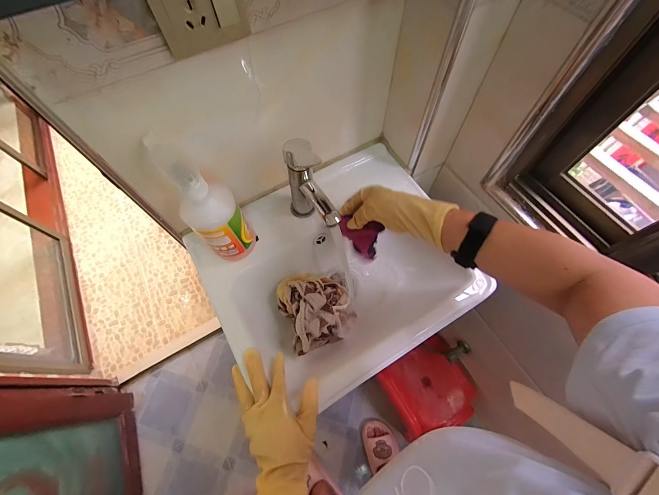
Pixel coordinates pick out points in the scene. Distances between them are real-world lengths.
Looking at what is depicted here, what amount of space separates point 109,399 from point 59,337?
2.005 ft

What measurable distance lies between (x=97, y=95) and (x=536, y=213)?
0.649m

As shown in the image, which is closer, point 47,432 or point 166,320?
point 47,432

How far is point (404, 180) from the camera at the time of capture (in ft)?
1.869

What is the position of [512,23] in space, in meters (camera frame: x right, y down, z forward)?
(0.243, -0.299, 0.382)

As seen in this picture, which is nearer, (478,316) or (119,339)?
(478,316)

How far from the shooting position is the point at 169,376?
1.252m

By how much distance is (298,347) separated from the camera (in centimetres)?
49.0

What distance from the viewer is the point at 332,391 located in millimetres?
426

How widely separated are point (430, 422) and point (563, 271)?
0.907 m

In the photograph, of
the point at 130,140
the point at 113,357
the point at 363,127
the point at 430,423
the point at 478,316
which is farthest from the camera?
the point at 113,357

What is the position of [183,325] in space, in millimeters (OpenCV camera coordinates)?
(-743, 398, 1458)

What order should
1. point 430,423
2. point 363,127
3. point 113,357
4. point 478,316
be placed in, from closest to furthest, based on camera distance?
1. point 363,127
2. point 478,316
3. point 430,423
4. point 113,357

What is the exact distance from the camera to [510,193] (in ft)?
1.756

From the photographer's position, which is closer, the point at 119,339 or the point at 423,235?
the point at 423,235

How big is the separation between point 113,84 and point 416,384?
111.4 centimetres

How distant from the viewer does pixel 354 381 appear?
435 millimetres

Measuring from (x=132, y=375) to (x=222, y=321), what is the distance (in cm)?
117.2

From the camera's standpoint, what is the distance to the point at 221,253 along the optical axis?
0.451 metres

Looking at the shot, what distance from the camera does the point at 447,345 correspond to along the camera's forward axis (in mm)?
1042

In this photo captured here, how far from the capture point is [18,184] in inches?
71.91

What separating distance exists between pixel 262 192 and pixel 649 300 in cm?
52.6

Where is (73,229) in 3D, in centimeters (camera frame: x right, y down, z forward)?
(-152.8, -10.9, 171.0)
